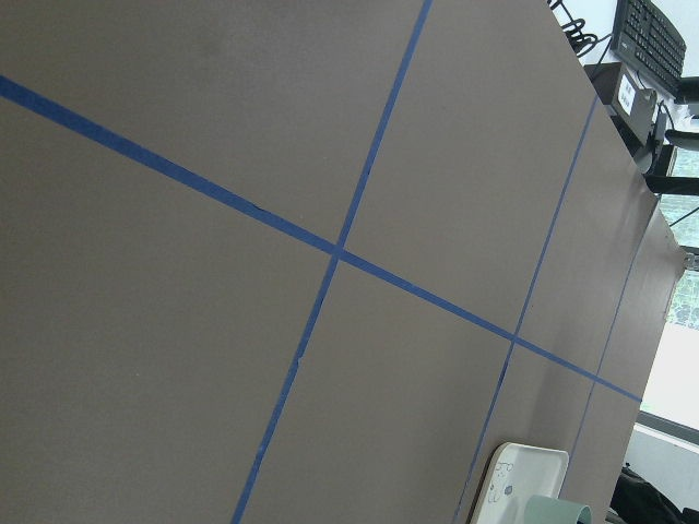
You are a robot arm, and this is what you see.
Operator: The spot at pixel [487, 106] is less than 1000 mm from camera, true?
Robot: Yes
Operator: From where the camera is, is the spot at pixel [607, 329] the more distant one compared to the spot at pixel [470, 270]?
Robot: Yes
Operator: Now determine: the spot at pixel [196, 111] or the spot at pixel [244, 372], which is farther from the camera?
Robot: spot at pixel [244, 372]
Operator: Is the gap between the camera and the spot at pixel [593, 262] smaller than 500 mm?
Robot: No
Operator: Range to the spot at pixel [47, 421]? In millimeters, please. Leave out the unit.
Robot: 318
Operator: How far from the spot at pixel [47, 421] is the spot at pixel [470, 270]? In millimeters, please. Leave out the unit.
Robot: 465
